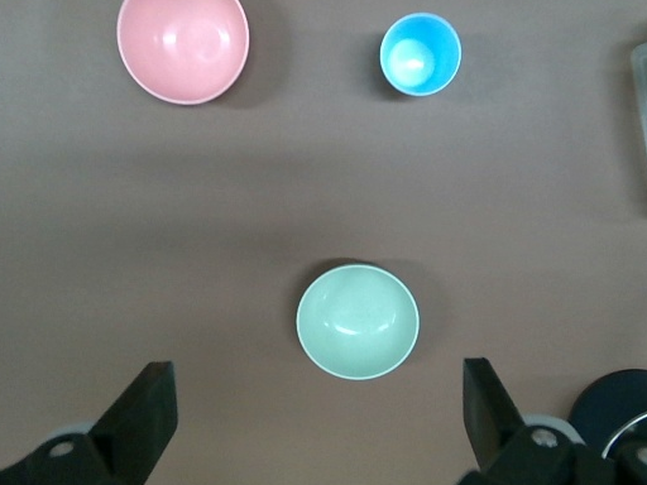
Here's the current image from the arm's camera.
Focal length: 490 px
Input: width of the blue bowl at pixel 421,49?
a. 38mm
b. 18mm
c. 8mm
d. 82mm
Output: d.
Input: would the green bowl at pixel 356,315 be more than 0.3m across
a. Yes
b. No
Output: b.
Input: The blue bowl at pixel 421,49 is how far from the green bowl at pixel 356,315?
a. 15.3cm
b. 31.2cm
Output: b.
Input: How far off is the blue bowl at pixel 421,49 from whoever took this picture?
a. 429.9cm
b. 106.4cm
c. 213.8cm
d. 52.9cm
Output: d.
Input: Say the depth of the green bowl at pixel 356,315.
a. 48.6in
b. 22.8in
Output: b.
